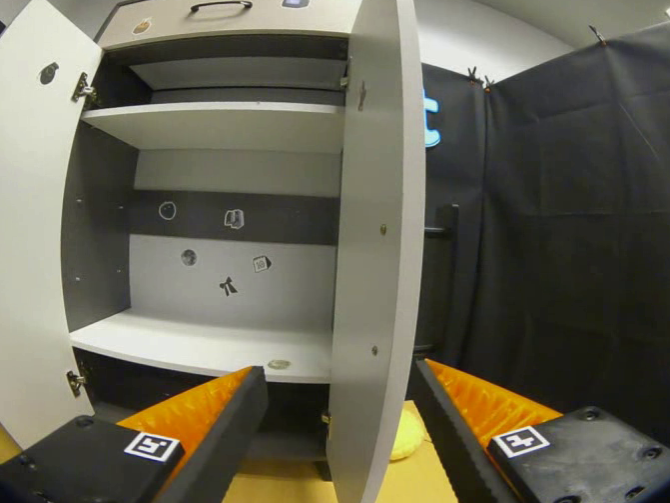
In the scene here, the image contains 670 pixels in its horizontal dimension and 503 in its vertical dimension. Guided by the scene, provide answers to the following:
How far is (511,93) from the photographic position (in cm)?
101.7

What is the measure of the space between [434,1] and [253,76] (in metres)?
2.39

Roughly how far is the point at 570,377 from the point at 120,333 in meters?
1.20

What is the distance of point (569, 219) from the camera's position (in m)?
0.81

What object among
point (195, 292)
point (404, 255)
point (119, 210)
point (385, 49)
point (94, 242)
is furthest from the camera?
point (195, 292)

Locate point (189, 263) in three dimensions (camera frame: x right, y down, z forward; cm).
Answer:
(-35.6, 3.9, 72.8)

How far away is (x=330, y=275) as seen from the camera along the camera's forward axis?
30.96 inches

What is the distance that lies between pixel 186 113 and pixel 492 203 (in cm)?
110.7

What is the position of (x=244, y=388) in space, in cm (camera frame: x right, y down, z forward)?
(-4.0, 6.9, 12.6)

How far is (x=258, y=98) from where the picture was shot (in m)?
0.69

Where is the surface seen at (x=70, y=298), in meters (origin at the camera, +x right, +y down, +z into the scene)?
(-0.470, 0.109, 0.423)

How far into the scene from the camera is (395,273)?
0.20 meters

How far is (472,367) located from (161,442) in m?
1.30

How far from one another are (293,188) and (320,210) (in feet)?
0.29

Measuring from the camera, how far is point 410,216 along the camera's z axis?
189 mm

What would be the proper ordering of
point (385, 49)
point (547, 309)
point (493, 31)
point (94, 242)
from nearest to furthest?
point (385, 49) → point (94, 242) → point (547, 309) → point (493, 31)

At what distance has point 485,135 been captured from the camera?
117.0 cm

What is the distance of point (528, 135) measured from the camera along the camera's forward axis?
0.95 m

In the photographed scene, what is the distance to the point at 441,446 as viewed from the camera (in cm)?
9.5

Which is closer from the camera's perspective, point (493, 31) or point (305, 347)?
point (305, 347)

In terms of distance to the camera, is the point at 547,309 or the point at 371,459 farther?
the point at 547,309

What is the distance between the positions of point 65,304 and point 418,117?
23.84 inches

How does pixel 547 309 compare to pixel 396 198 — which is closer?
pixel 396 198
